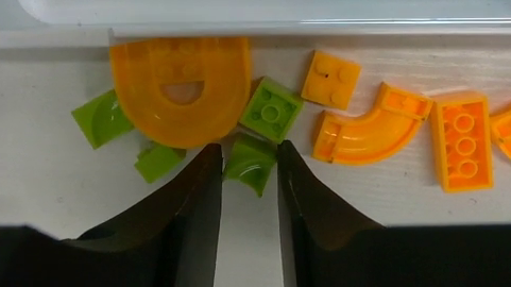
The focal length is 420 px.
Is the list [the lime green curved lego at [252, 162], the lime green brick at [100, 119]] already sorted by image x from smallest to largest, with x growing rightward? Answer in JSON. -> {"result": "no"}
Scanning the image from right to left, is the lime green brick at [100, 119] passed before the lime green curved lego at [252, 162]? Answer in JSON. -> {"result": "no"}
